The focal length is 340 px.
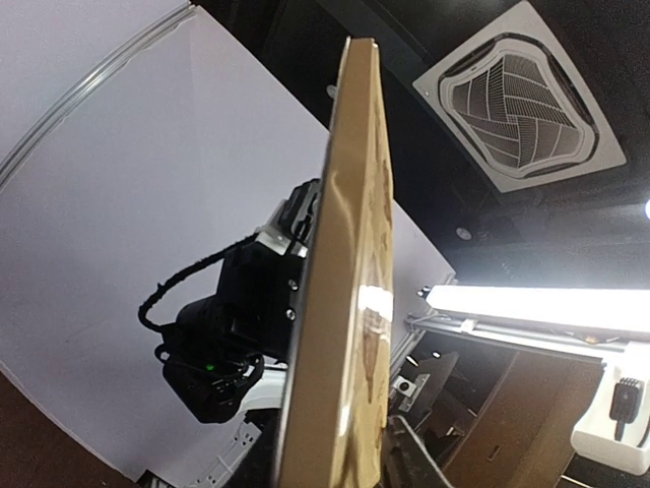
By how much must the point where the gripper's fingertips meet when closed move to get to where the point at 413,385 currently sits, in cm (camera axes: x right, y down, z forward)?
(20.3, 28.4, 72.5)

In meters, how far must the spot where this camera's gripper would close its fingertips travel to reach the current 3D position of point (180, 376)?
0.266

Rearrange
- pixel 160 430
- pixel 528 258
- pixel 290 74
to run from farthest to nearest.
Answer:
pixel 290 74 > pixel 528 258 > pixel 160 430

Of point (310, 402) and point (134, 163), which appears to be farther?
point (134, 163)

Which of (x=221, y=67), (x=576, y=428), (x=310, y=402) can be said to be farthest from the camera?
(x=221, y=67)

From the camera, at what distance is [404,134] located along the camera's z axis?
248.1 cm

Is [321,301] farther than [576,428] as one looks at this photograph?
No

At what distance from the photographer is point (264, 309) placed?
225 millimetres

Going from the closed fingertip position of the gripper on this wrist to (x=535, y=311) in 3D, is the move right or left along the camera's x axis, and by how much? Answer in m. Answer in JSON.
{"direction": "right", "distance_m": 0.331}

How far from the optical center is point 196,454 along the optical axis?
67.3 centimetres

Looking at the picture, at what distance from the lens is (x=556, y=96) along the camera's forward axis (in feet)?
4.021

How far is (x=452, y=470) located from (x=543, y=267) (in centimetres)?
182.3

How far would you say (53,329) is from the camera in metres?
0.569

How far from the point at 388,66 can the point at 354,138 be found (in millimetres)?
2296

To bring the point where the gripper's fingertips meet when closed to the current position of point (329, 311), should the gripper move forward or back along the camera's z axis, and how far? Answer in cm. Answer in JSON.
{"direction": "back", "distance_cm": 2.1}

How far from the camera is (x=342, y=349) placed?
2.68 inches

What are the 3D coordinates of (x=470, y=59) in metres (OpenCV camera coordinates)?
(0.676, -0.961, 1.416)

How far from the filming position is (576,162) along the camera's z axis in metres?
1.409

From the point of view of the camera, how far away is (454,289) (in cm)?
71.1

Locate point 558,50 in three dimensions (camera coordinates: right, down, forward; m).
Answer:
(0.942, -0.856, 1.052)

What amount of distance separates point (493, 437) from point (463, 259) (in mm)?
1646

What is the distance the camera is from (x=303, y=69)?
2608 mm

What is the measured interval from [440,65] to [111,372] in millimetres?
1917

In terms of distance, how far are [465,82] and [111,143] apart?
5.399ft

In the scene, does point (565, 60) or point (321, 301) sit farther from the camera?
point (565, 60)

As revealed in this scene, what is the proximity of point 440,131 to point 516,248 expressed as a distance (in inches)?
43.49

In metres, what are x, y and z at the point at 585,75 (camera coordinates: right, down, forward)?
(1.090, -0.772, 1.069)
